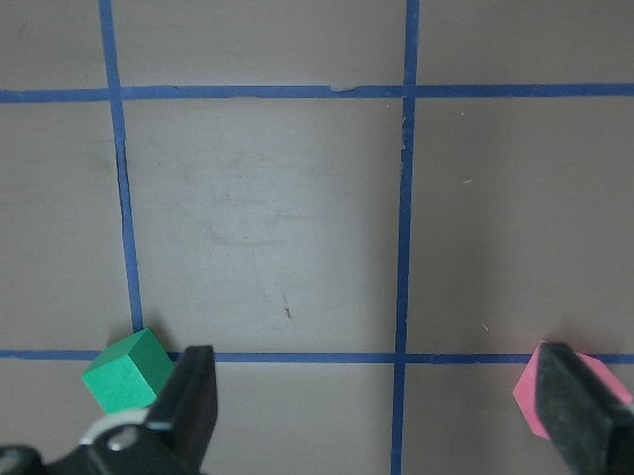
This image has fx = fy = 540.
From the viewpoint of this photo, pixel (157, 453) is 4 inches away.
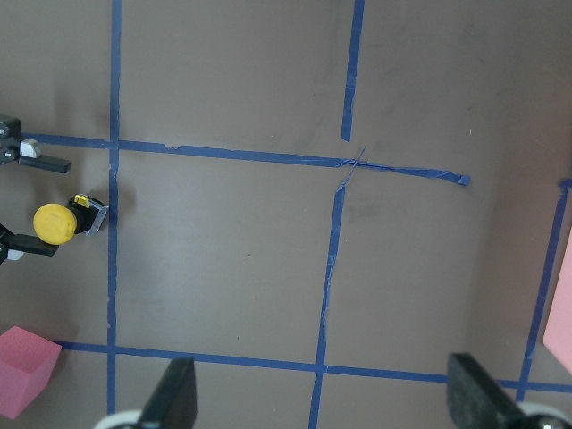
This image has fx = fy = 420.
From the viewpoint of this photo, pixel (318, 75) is 17 inches away.
